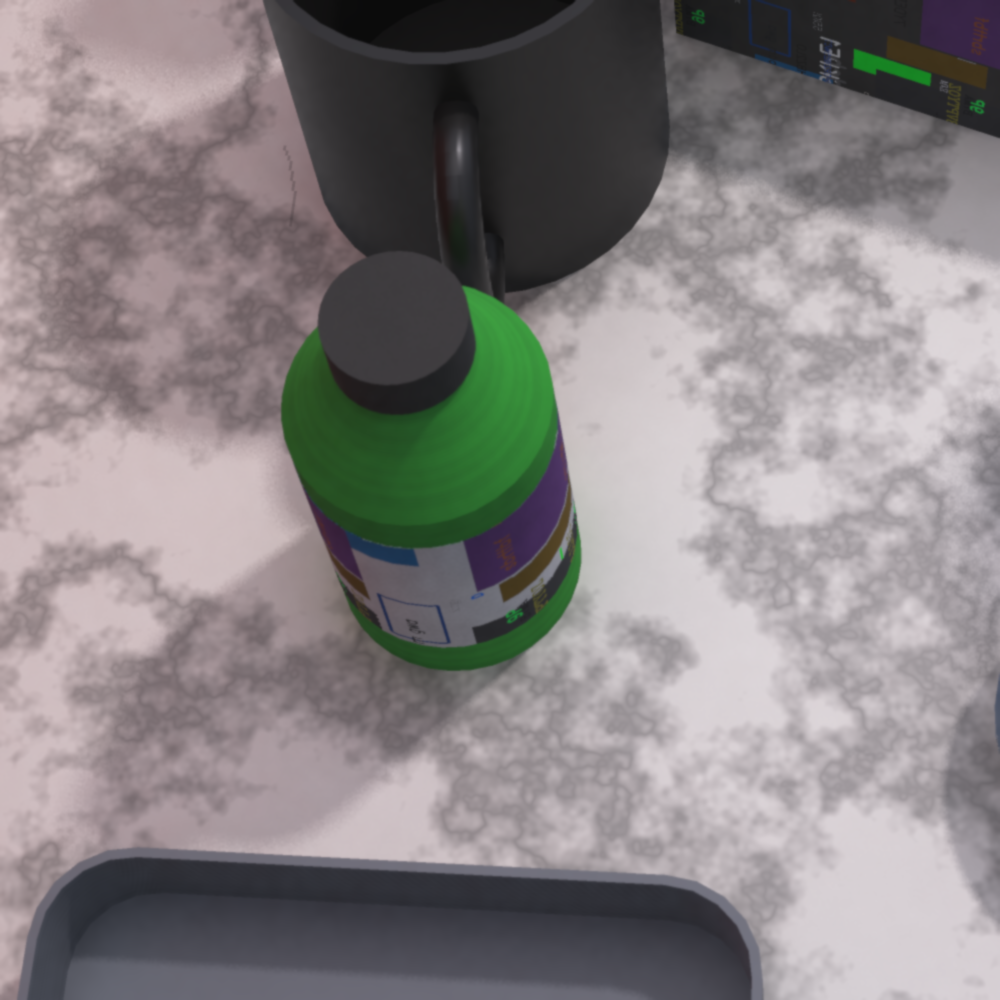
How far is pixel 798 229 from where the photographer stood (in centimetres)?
65.5

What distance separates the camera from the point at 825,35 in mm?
654

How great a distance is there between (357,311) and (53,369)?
160mm

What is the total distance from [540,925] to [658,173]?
7.61 inches

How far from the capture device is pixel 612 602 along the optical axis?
618 mm

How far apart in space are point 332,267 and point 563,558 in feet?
0.370

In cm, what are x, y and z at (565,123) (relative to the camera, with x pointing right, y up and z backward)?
(1.5, 8.5, -59.9)

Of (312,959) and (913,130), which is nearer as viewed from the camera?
(312,959)

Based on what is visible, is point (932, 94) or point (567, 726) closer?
point (567, 726)

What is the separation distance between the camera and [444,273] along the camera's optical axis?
524 millimetres

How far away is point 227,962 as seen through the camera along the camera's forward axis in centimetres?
58.7

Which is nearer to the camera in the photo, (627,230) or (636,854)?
(636,854)

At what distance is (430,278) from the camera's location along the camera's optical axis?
0.524 m

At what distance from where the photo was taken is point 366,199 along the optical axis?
63.2 cm

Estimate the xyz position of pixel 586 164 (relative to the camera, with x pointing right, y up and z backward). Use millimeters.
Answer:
(20, 78, -619)

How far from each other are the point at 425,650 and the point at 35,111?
0.193m

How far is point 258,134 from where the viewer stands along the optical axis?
68.3 cm
